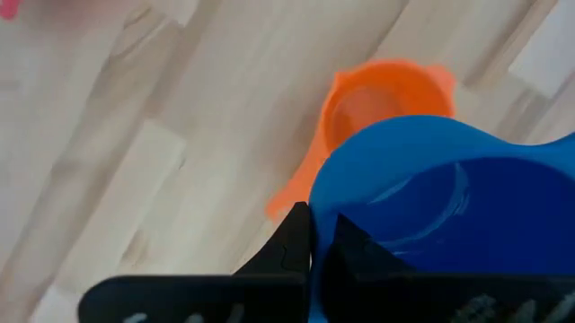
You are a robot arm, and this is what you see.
The depth gap between the blue cup @ 431,215 and the farther surface at 138,149 is 12.2 cm.
Looking through the camera, the orange cup @ 386,99 is about 22.9 cm away.
The segment joining the orange cup @ 386,99 and the blue cup @ 431,215 has a length of 12.8 cm.
Comparing the surface at 191,69 and the surface at 30,294, the more distant object is the surface at 30,294.
The estimated distance from the surface at 232,149 to the surface at 30,294 is 24.1 cm.
From where the picture was taken, the surface at 125,57 is about 23.7 cm away.
The picture puts the surface at 27,56 at a depth of 24.2 cm.
Taking depth into account, the surface at 421,23 and the surface at 138,149 are 24.9 cm apart.
